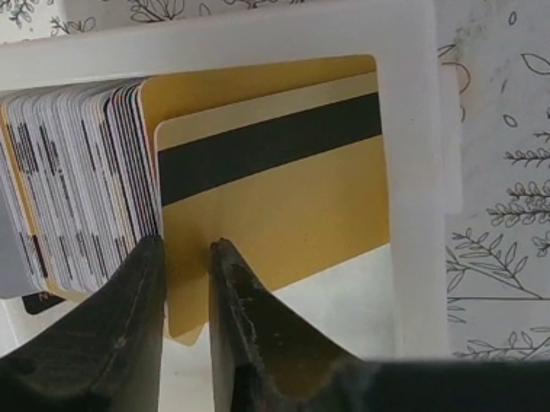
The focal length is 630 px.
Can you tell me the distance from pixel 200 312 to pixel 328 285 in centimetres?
9.1

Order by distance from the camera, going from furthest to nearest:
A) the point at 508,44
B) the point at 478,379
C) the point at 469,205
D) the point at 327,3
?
the point at 469,205, the point at 508,44, the point at 327,3, the point at 478,379

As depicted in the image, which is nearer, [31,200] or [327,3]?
[327,3]

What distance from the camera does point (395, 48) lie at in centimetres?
11.5

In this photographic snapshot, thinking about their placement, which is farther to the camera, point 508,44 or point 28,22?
point 28,22

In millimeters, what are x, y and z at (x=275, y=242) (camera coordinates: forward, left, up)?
(152, 1, -9)

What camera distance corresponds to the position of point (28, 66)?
0.433 ft

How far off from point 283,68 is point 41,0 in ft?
0.371

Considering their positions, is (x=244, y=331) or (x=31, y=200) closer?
(x=244, y=331)

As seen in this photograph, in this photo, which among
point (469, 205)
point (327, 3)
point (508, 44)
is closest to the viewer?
point (327, 3)

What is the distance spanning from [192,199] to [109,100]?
0.092 feet

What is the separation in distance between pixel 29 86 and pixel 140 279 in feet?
0.183

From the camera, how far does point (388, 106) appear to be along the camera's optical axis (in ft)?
0.391

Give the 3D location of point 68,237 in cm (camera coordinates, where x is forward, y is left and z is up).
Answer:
(14.8, 5.0, -0.8)

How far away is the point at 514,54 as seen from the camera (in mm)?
183

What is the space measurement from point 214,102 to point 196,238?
0.101 feet

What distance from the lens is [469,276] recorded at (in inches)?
8.51

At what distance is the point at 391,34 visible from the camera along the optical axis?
4.48 inches

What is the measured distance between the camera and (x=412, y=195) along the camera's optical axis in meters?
0.126

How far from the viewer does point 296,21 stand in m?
0.117

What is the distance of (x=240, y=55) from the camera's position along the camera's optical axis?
122 millimetres

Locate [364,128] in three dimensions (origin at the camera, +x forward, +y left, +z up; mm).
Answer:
(156, -21, 19)

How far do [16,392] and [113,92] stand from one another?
0.100 m
